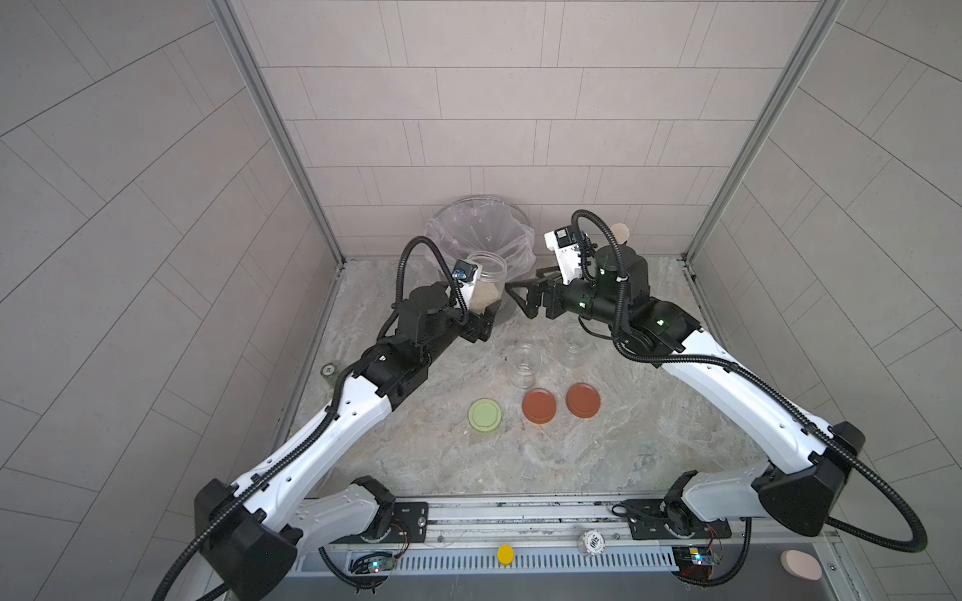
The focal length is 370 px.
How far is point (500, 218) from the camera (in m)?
0.992
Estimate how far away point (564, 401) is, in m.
0.909
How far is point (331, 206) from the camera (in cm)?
110.8
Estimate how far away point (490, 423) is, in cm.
86.8
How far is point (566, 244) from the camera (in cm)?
58.0
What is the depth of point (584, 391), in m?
0.927
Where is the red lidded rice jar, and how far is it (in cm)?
(525, 362), 97.8 cm
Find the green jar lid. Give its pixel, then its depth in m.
(484, 414), 0.878 m
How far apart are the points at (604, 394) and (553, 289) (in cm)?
46.6
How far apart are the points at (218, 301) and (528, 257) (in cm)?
64.6
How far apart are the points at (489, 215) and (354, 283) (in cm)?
48.7
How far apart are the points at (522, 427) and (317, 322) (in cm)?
68.5
